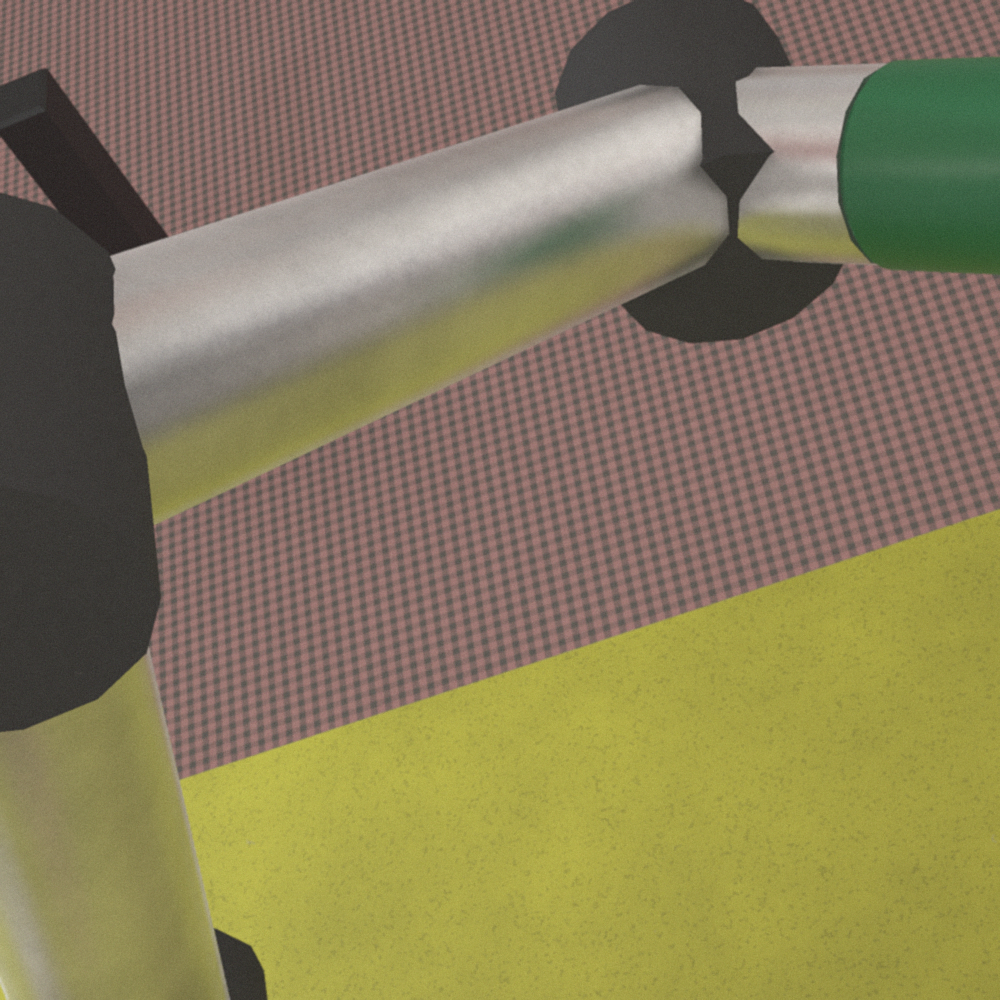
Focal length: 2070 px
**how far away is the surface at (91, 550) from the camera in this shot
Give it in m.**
Roughly 0.391 metres

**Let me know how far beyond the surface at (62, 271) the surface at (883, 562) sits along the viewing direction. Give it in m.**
Roughly 0.388 metres

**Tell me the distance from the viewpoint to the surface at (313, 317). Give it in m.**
Roughly 0.471 metres

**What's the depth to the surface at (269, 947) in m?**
Roughly 0.813 metres

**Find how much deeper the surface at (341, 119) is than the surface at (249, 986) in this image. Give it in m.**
Roughly 1.674 metres

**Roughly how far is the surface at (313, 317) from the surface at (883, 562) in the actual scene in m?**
Roughly 0.398 metres

